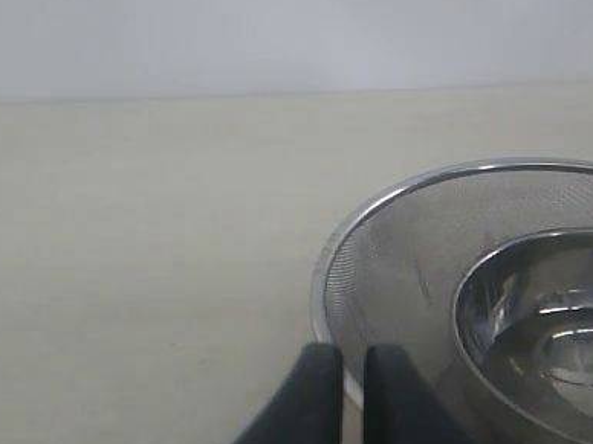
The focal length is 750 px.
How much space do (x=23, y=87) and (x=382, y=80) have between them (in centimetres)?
32.0

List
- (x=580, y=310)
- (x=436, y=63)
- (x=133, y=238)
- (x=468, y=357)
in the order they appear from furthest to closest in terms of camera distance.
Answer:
1. (x=436, y=63)
2. (x=133, y=238)
3. (x=580, y=310)
4. (x=468, y=357)

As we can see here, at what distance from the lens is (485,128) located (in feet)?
2.00

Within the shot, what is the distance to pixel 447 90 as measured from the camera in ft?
2.25

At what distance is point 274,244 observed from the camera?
0.48 m

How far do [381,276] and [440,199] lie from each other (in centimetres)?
5.8

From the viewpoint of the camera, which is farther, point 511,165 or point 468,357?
point 511,165

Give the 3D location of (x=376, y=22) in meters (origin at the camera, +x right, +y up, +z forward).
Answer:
(0.070, 0.175, 0.655)

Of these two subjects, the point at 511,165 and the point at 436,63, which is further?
the point at 436,63

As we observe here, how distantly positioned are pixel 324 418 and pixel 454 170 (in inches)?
12.85

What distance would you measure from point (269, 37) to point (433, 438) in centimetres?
61.2

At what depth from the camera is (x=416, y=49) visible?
0.67m

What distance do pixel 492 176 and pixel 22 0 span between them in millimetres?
446

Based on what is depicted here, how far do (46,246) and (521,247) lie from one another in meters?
0.31

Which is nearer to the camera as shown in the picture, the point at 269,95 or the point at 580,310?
the point at 580,310

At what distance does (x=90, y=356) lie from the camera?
0.41 metres

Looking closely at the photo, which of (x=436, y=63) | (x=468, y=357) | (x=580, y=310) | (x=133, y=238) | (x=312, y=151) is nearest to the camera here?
(x=468, y=357)

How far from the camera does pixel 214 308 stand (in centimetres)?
43.3

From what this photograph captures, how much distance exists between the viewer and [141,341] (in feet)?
1.36

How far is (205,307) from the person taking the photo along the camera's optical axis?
434 mm

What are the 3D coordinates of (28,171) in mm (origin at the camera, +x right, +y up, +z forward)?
(-201, 38, 595)

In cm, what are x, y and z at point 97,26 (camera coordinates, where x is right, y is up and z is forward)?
(-16.8, 16.7, 66.4)

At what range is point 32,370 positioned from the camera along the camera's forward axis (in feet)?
1.32
